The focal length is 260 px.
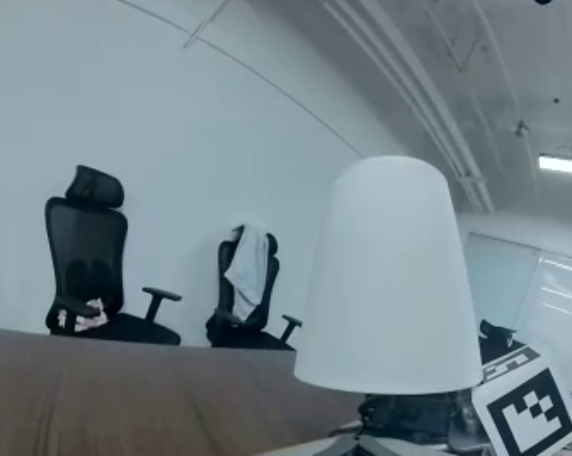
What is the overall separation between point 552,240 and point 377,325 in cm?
392.6

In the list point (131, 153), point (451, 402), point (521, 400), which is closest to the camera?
point (521, 400)

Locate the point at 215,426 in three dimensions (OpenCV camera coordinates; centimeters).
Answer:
(-13.0, 29.8, 33.3)

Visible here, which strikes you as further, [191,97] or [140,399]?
[191,97]

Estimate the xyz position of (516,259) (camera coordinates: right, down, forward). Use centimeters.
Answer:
(302.6, 21.6, 259.5)

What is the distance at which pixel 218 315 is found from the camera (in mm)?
1418

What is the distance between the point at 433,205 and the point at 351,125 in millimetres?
2368

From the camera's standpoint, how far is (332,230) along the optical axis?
0.20 meters

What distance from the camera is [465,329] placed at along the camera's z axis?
13.5cm

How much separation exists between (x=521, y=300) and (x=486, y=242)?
100.1 centimetres

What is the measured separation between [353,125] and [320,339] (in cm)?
246.4

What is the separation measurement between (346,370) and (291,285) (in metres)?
2.00

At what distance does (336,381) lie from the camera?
0.437ft

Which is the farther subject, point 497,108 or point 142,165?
point 497,108

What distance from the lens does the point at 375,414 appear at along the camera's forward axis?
149 millimetres

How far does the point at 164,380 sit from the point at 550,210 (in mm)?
4251

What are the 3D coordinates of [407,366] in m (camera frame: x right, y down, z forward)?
(0.068, 0.077, 0.120)

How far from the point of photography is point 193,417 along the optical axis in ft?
1.12

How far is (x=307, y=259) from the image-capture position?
2165 mm

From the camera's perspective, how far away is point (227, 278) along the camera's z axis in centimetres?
165.9

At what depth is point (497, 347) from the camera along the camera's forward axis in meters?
1.50

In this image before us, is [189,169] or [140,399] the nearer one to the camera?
[140,399]

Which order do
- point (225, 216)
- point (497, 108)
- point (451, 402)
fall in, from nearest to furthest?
point (451, 402), point (225, 216), point (497, 108)
